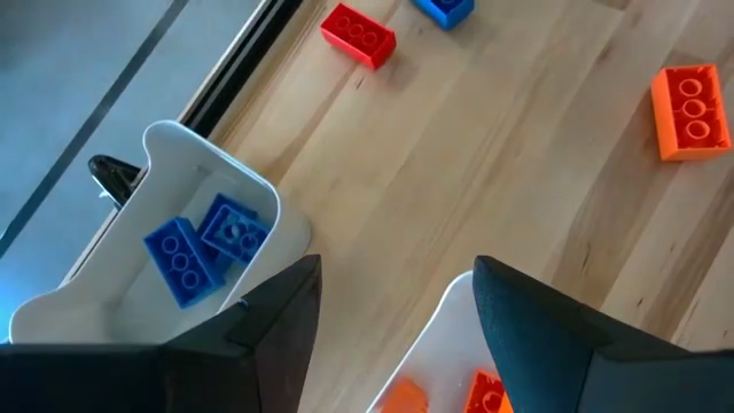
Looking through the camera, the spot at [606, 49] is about 30 cm away.
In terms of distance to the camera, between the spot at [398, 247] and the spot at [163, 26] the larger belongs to the spot at [163, 26].
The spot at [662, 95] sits 27 cm from the camera.
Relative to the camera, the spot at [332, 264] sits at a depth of 31 cm.
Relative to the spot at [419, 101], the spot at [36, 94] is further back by 134 cm.
